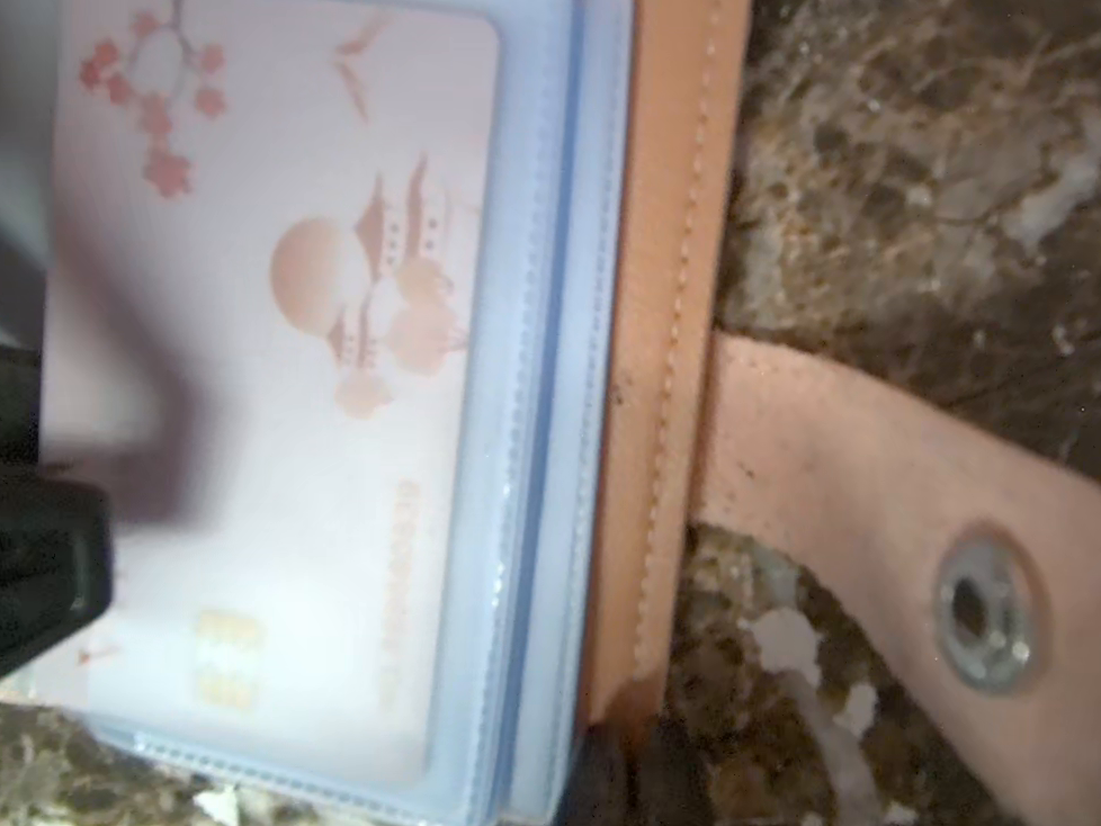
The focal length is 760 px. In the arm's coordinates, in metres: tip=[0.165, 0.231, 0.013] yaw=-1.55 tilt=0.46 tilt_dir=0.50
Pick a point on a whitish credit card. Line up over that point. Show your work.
Whitish credit card: pixel (278, 332)
Spot straight below the gripper: (624, 743)
Error right in the picture: about -0.038 m
Error up in the picture: about 0.051 m
Picture right, in the arm's axes = (cos(yaw), sin(yaw)) = (cos(-1.55), sin(-1.55)) = (0.021, -1.000)
Picture up, in the arm's axes = (-sin(yaw), cos(yaw)) = (1.000, 0.021)
Move = error right * picture right + error up * picture up = -0.038 * (0.021, -1.000) + 0.051 * (1.000, 0.021) = (0.050, 0.039) m
Goal = tip + move = (0.165, 0.231) + (0.050, 0.039) = (0.215, 0.270) m
Distance to move = sqrt(0.050^2 + 0.039^2) = 0.063 m
Lined up to begin with (within 0.02 m)? 0.063 >= 0.02, so no
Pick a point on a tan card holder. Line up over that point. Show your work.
Tan card holder: pixel (676, 119)
Spot straight below the gripper: (624, 743)
Error right in the picture: about 0.009 m
Error up in the picture: about 0.073 m
Picture right, in the arm's axes = (cos(yaw), sin(yaw)) = (cos(-1.55), sin(-1.55)) = (0.021, -1.000)
Picture up, in the arm's axes = (-sin(yaw), cos(yaw)) = (1.000, 0.021)
Move = error right * picture right + error up * picture up = 0.009 * (0.021, -1.000) + 0.073 * (1.000, 0.021) = (0.073, -0.007) m
Goal = tip + move = (0.165, 0.231) + (0.073, -0.007) = (0.238, 0.224) m
Distance to move = sqrt(0.073^2 + (-0.007)^2) = 0.073 m
Lined up to begin with (within 0.02 m)? 0.073 >= 0.02, so no
